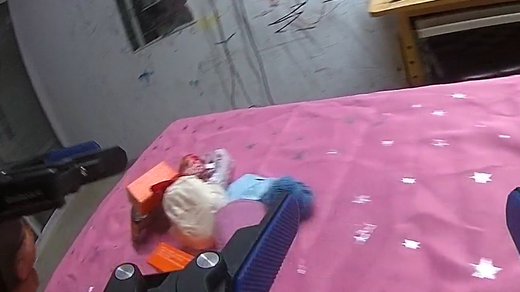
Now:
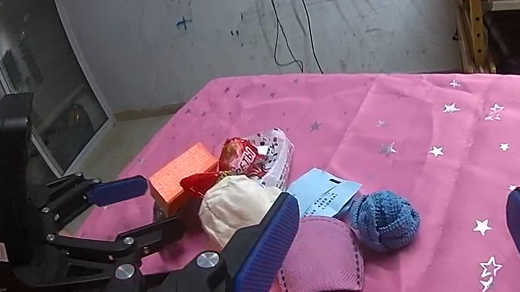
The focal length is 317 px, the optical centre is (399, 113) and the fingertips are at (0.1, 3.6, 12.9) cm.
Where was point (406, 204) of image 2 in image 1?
[298, 183]
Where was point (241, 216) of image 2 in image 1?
[192, 202]
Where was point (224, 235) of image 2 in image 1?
[180, 219]
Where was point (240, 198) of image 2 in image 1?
[190, 189]
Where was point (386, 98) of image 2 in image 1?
[304, 119]
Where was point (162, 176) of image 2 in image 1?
[136, 184]
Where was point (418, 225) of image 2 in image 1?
[311, 201]
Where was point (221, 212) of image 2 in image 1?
[177, 201]
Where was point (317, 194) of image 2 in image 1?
[245, 188]
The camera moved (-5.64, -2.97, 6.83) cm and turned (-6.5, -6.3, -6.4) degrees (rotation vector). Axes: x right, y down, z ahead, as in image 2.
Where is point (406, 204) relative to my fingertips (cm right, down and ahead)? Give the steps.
Same point in image 1: (298, 183)
Lens distortion: too large to triangulate
Estimated depth ~ 16.5 cm
Right of the camera ~ 0.4 cm
Down from the camera ~ 4.9 cm
From the fingertips = (right, down, depth) - fingertips = (0.4, 4.9, 16.5) - (0.1, 3.6, 12.9) = (0.3, 1.3, 3.6) cm
Between the fingers? no
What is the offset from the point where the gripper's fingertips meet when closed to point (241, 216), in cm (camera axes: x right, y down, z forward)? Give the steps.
Same point in image 1: (192, 202)
Lens distortion: large, but it has little effect on this depth
Corrected for the turn = (192, 202) rotated by (6.5, 6.3, 6.4) degrees = (236, 140)
Shift in y = 140 - 216 = -76 px
Pixels from centre = 140 - 113 = 27 px
Depth = (focal length * move down - pixels from centre * move ahead) / shift = (317 * (-2.97) - 27 * 6.83) / (-76) = (-941.49 - 184.41) / (-76) = -1125.9 / (-76) = 14.8 cm
Right of the camera ~ -8.5 cm
Down from the camera ~ 5.4 cm
From the fingertips = (right, down, depth) - fingertips = (-8.5, 5.4, 14.8) - (0.1, 3.6, 12.9) = (-8.6, 1.8, 1.9) cm
Between the fingers? no
